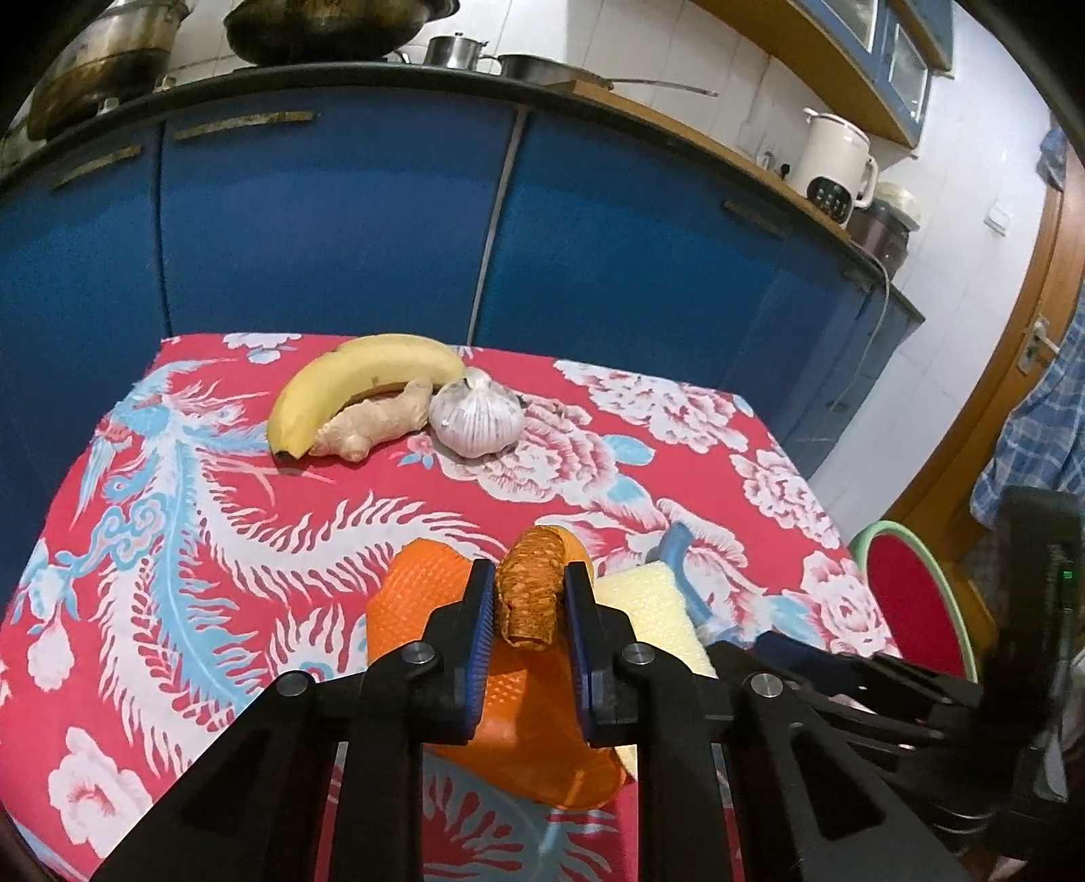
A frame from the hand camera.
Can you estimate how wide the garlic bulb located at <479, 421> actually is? 53mm
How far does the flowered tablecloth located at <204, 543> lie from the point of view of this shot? 152mm
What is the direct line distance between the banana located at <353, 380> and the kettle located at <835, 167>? 993mm
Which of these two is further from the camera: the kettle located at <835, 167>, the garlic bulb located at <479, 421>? The kettle
